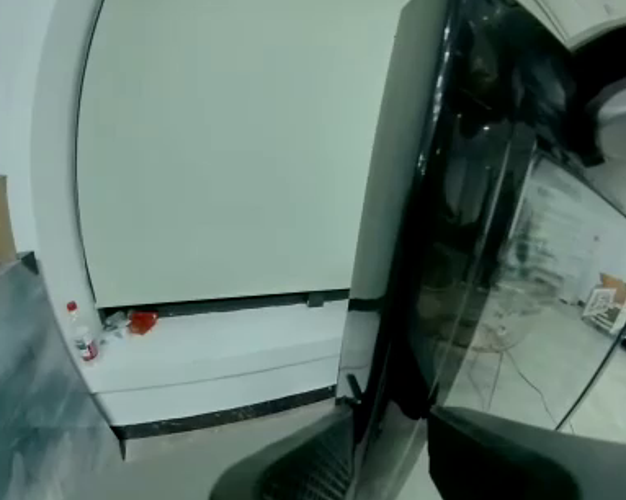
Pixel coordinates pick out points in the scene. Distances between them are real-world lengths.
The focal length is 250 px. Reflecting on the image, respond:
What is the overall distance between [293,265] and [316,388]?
57.0cm

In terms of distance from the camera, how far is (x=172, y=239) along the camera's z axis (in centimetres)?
89.2

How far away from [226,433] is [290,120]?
1.266 m

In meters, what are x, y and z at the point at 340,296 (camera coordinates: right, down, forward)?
(0.134, 0.233, 1.231)

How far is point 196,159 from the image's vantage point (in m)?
0.840

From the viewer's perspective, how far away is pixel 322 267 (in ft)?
3.562

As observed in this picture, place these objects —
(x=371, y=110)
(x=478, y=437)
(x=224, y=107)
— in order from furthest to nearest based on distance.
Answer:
(x=371, y=110), (x=224, y=107), (x=478, y=437)

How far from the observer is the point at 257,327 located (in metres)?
1.037

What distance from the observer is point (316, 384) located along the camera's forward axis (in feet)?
3.423

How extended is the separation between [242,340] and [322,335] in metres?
0.322

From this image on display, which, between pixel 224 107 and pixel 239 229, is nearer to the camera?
pixel 224 107

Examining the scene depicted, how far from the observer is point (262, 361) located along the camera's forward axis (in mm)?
925

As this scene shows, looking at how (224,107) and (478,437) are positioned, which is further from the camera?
(224,107)

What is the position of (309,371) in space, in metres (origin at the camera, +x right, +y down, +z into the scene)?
(-0.034, 0.519, 1.007)

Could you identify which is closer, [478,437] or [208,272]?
[478,437]

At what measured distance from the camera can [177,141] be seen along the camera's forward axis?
0.803 metres

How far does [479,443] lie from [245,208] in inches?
37.51

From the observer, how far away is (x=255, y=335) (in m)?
0.995

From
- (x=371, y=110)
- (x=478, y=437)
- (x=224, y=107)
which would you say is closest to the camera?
(x=478, y=437)

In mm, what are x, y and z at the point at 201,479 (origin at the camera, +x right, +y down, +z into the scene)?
(-503, 843, 735)

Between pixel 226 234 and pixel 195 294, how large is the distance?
10.51 inches

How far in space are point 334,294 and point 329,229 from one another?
14.00 inches

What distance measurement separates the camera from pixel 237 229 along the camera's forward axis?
0.947 metres
